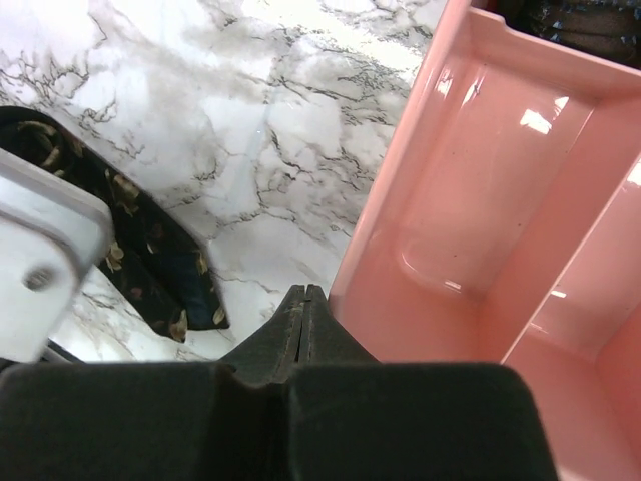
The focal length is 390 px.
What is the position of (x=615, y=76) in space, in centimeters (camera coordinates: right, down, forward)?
(9.9, -5.6, 13.1)

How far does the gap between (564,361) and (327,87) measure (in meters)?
0.178

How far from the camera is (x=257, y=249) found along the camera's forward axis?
0.238 m

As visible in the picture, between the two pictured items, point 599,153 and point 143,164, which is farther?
point 143,164

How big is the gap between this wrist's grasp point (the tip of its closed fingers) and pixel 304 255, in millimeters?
81

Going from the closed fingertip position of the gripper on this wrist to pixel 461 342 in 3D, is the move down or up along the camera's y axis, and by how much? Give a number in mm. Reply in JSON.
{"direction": "down", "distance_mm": 26}

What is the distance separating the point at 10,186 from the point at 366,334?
0.126 m

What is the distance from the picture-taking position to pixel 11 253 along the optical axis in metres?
0.092

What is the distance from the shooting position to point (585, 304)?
0.611ft

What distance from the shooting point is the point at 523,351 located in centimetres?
18.7

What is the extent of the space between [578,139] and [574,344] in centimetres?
9.9

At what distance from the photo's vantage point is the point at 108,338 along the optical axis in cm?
30.7

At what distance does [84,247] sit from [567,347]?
213 mm

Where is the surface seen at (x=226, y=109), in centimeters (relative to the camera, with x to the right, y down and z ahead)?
(-5.3, -7.4, 21.7)

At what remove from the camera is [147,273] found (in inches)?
10.19

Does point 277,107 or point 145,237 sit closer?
point 277,107

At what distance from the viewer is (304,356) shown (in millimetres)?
83

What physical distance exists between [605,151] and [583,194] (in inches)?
0.67

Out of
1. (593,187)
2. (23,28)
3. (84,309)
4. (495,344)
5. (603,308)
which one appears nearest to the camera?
(593,187)

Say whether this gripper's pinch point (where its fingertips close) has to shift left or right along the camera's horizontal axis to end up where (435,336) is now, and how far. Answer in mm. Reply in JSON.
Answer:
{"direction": "right", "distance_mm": 57}

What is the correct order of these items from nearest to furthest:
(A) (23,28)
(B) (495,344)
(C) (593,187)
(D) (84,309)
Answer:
(C) (593,187) → (B) (495,344) → (A) (23,28) → (D) (84,309)

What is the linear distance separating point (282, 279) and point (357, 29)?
140 mm

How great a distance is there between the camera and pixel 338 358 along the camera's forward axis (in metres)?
0.081

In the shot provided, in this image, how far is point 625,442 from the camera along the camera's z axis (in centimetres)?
15.7

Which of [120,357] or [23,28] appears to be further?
[120,357]

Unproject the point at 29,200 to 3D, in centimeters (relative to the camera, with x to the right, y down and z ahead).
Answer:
(-7.0, -1.0, 9.2)

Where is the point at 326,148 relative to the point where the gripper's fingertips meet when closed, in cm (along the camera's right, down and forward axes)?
(0.8, -6.9, 5.7)
